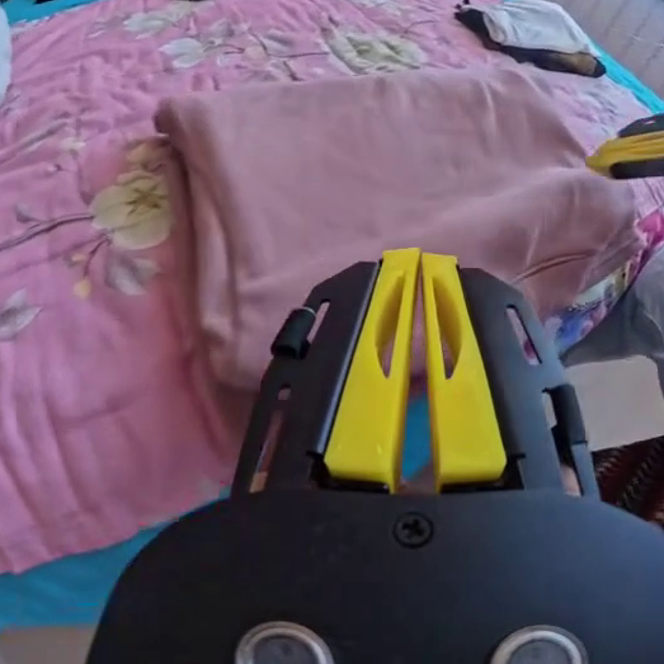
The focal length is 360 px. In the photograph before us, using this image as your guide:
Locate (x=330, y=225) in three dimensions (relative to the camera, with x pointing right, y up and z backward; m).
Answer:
(-0.003, 0.088, -0.293)

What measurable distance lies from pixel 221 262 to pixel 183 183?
107 mm

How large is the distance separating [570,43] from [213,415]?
1043 mm

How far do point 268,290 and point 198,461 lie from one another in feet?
0.429

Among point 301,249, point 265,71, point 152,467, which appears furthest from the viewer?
point 265,71

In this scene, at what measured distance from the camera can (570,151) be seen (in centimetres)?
35.6

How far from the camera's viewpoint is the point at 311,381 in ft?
0.275

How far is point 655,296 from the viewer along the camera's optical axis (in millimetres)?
401

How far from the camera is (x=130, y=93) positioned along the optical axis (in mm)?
356

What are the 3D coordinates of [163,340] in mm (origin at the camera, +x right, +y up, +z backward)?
(-126, -11, -259)

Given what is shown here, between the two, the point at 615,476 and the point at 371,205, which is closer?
the point at 371,205

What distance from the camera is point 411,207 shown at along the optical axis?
31.0cm

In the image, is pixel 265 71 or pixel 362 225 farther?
pixel 265 71

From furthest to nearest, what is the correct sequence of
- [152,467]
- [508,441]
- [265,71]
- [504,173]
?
[265,71] > [504,173] > [152,467] > [508,441]

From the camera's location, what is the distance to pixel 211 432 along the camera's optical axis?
0.247 metres

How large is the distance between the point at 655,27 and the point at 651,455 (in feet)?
6.316

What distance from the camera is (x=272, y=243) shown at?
0.918 feet

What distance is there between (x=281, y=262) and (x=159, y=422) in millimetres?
147

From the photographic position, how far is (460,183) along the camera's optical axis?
0.330 meters

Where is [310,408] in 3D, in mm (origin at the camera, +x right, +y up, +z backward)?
(-5, -17, -79)

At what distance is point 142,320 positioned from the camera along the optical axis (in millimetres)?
262

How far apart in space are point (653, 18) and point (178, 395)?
219.0 cm

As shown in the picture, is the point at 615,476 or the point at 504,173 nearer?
the point at 504,173
